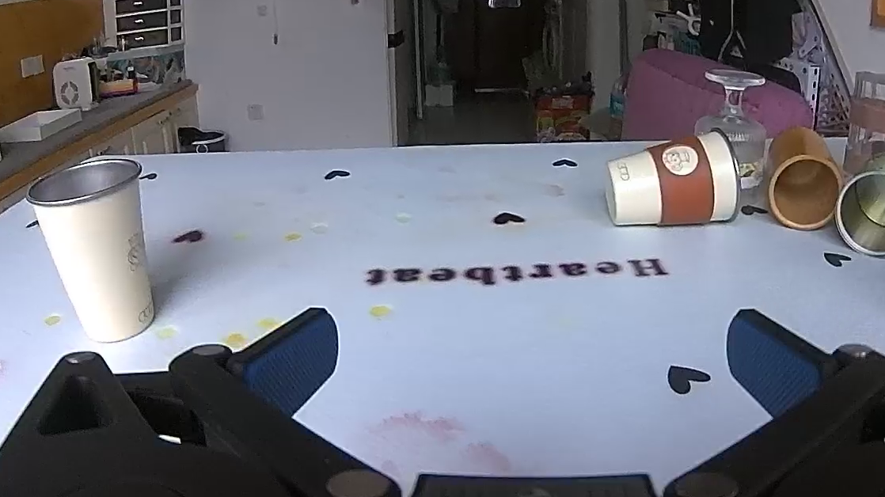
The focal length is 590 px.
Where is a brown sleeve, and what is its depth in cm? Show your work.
Location: (672, 191)
Edges: (659, 186), (712, 178)
Size in the image = √((712 − 659)² + (186 − 178)²) = 54 px
Physical size ≈ 4.3 cm
Depth = focal length × physical size ÷ size in the image = 590 × 4.3 ÷ 54 = 47.0 cm
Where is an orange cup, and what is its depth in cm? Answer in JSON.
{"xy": [803, 176], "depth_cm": 51.0}
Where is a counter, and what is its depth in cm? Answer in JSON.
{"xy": [36, 154], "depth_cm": 137.5}
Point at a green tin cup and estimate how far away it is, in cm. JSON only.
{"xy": [880, 206], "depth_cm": 43.9}
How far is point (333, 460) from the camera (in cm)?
6.5
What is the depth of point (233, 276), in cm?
39.1
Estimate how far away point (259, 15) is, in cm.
261.1
